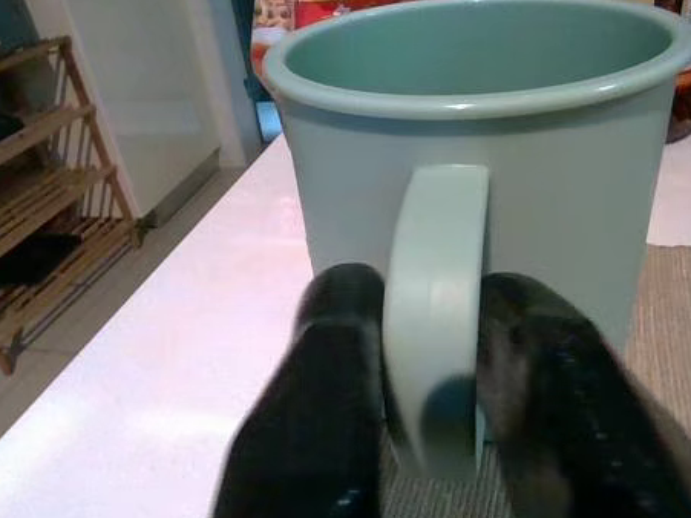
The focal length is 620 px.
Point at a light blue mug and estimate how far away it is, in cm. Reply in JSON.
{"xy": [472, 135], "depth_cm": 9.7}
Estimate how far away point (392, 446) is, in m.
0.087
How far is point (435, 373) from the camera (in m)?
0.079
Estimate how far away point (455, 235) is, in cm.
8.7
